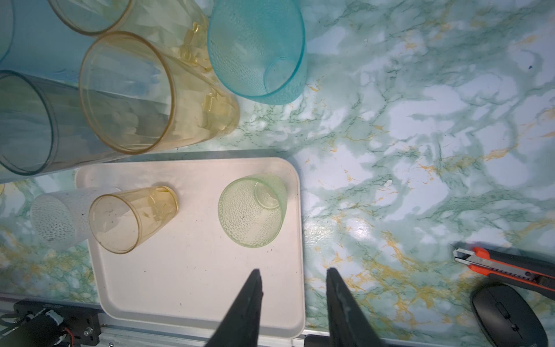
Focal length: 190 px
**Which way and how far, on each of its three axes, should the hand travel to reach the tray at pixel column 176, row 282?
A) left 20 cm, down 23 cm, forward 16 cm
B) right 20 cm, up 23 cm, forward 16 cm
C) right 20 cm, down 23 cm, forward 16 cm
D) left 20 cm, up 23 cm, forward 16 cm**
A

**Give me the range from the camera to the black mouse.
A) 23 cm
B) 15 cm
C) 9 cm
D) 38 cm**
A

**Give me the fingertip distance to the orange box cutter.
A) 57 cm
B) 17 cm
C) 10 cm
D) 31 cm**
D

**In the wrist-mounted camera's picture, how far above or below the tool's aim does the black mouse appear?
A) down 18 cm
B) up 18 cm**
A

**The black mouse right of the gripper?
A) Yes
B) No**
A

